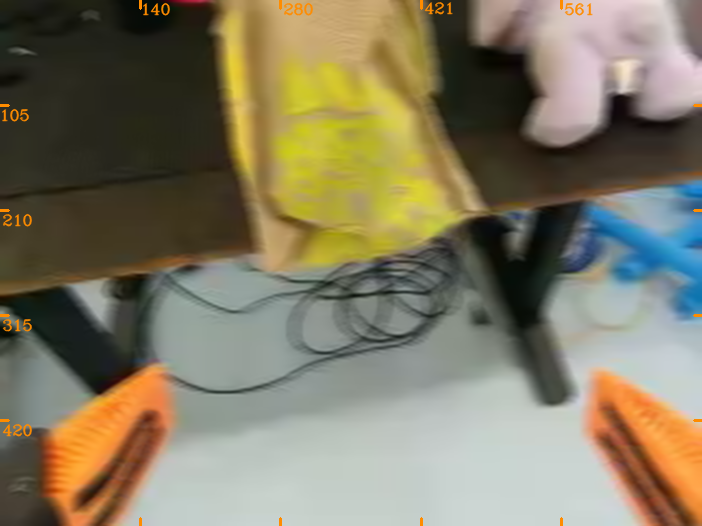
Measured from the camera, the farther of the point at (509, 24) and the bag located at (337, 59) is the point at (509, 24).
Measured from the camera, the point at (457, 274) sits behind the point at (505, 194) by 73.1 cm.
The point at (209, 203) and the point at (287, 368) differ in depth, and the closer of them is the point at (209, 203).
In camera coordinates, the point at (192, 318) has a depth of 123.1 cm.
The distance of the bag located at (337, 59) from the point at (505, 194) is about 29.7 cm.
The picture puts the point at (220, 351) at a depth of 116.8 cm.
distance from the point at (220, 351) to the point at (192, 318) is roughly 12.1 cm
